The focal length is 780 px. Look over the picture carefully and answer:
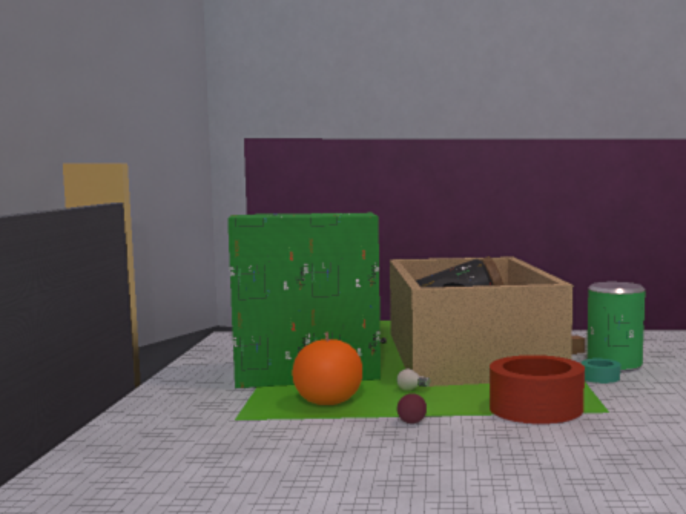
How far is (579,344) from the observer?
1.074m

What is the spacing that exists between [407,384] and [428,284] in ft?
0.783

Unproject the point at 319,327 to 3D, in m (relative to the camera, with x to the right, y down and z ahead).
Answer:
(-0.027, 0.087, 0.964)

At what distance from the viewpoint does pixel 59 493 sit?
26.84 inches

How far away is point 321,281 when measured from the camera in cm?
95.7

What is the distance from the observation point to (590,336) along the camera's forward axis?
993 millimetres

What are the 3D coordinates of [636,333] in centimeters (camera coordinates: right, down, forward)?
(37.8, 10.0, 96.4)

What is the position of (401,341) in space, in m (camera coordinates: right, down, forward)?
(0.080, 0.117, 1.071)

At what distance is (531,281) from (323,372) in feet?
1.238

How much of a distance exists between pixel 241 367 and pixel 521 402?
0.350 meters

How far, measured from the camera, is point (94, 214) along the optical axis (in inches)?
47.44

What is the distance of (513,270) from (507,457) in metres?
0.521

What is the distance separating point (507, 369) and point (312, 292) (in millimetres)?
256

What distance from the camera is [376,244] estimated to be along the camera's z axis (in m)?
0.957

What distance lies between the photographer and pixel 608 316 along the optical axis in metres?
0.964

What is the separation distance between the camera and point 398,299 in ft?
3.612

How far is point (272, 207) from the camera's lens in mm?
1557
